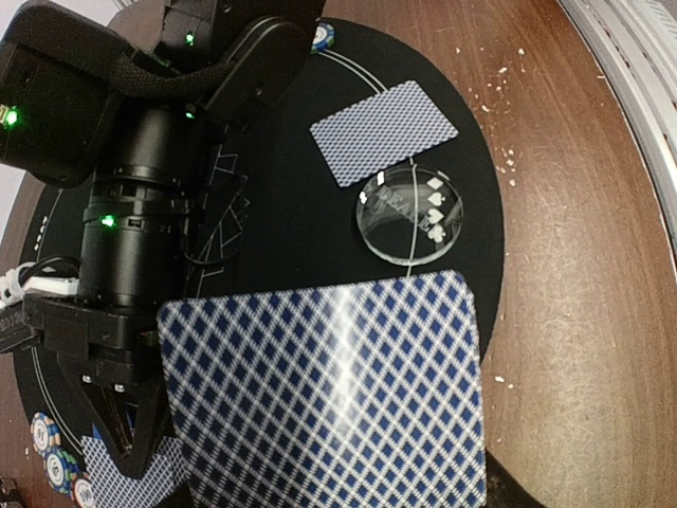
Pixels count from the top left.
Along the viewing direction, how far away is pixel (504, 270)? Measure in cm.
Estimated at 18.2 centimetres.

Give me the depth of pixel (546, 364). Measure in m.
I'd estimate 0.161 metres.

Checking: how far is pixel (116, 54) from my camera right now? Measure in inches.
Maybe 4.0 inches.

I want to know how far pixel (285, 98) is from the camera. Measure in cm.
25.7 centimetres from the camera.

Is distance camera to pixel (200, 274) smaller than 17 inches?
Yes.

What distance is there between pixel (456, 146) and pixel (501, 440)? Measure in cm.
Somewhere around 17.3 centimetres.

